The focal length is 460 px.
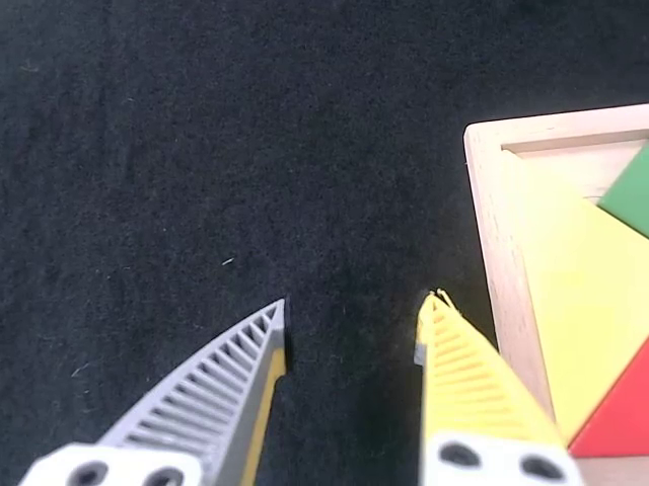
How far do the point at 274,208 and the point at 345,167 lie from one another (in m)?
0.030

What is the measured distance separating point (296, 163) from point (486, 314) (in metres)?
0.085

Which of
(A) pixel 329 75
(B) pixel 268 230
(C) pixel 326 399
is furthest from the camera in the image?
(A) pixel 329 75

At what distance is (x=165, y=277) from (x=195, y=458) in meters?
0.098

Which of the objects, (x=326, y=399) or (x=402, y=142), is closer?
(x=326, y=399)

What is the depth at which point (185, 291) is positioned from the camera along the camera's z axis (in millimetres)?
161

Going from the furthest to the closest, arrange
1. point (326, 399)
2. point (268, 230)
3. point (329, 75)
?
1. point (329, 75)
2. point (268, 230)
3. point (326, 399)

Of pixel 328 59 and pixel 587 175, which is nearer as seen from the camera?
pixel 587 175

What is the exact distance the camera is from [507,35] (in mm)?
182

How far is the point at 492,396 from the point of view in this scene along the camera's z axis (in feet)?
0.305

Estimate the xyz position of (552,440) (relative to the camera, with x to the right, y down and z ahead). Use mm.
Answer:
(41, 35, 80)

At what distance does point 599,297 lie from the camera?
14.3 centimetres

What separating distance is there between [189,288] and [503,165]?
0.118 metres

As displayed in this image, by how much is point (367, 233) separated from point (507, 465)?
9.6 centimetres

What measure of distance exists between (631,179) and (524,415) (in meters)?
0.108

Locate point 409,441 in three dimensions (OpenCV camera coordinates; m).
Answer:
(0.028, 0.061, 0.138)

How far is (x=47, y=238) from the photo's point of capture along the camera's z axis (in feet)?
0.577

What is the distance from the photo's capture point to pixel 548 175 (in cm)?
15.9

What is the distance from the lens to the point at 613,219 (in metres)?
0.152

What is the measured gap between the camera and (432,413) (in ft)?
0.295

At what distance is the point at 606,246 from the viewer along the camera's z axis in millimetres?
149

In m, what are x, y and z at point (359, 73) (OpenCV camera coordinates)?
(0.018, -0.065, 0.184)

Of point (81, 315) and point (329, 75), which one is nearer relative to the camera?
point (81, 315)
